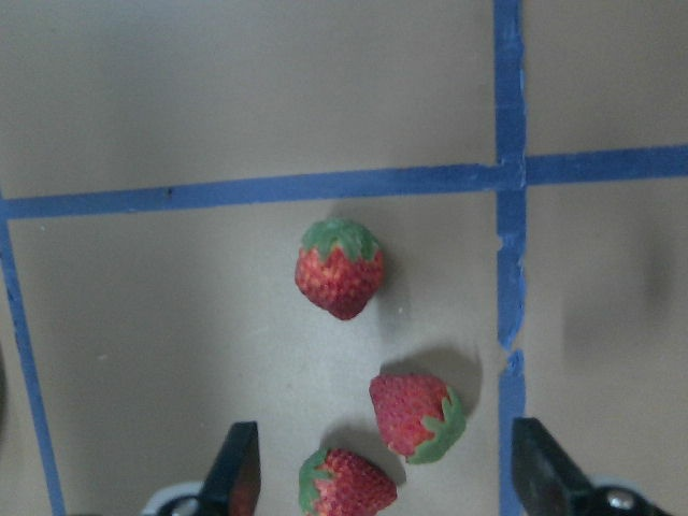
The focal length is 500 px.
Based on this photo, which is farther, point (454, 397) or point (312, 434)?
point (312, 434)

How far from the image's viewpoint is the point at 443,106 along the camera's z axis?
6.60 inches

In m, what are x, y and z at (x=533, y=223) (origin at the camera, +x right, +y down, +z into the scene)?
(0.063, -0.012, 0.167)

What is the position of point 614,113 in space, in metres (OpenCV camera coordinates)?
(0.083, -0.045, 0.154)

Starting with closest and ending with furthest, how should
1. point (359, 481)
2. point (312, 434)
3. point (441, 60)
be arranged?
point (441, 60), point (359, 481), point (312, 434)

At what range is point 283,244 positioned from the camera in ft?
0.639

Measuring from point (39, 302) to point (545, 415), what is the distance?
0.229 meters

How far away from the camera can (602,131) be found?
0.156 m

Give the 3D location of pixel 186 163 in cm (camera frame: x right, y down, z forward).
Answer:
(-6.4, -3.9, 20.0)

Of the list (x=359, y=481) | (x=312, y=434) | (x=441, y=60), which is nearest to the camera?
(x=441, y=60)

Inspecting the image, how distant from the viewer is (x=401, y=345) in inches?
7.45

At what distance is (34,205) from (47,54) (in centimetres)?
6.7

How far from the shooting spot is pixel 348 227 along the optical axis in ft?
0.549

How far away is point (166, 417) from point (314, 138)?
0.144 m

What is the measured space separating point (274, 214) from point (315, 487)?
0.341 feet

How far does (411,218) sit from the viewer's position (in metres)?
0.178

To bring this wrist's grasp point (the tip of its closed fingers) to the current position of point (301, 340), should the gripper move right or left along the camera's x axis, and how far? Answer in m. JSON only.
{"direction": "left", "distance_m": 0.030}

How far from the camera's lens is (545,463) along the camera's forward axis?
123mm

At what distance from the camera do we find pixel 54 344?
0.241 metres

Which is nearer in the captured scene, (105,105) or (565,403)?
(565,403)

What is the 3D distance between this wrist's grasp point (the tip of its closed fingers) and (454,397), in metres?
0.031

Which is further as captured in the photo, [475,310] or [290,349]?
[290,349]

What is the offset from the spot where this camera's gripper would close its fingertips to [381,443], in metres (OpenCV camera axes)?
(0.002, 0.016, 0.040)

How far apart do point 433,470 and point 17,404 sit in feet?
0.698

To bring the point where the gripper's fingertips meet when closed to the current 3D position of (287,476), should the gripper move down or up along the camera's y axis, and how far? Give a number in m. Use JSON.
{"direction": "down", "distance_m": 0.036}

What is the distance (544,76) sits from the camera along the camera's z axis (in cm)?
15.7

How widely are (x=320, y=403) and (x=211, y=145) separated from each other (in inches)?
4.42
